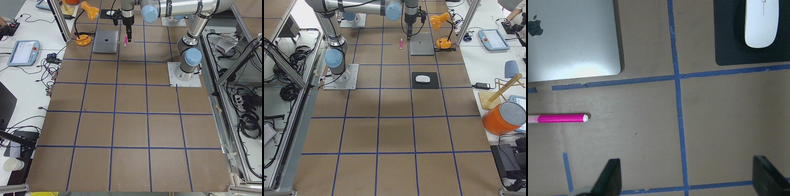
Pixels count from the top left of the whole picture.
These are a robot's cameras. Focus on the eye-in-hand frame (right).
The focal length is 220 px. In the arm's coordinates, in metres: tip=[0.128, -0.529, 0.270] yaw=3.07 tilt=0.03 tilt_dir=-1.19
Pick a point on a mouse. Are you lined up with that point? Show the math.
Mouse: pixel (761, 16)
Spot straight below the gripper: (677, 101)
Gap right in the image ≈ 0.151 m
Gap up in the image ≈ 0.155 m
Image right, in the arm's axes = (cos(yaw), sin(yaw)) = (cos(3.07), sin(3.07)) = (-0.997, 0.072)
Image up, in the arm's axes = (-sin(yaw), cos(yaw)) = (-0.072, -0.997)
Move = gap right × image right + gap up × image up = 0.151 × (-0.997, 0.072) + 0.155 × (-0.072, -0.997) = (-0.162, -0.144) m
Goal = tip + move = (0.128, -0.529) + (-0.162, -0.144) = (-0.034, -0.673) m
Length of the move = √((-0.162)² + (-0.144)²) = 0.217 m
Lined up (within 0.02 m)? 0.217 ≥ 0.02, so no
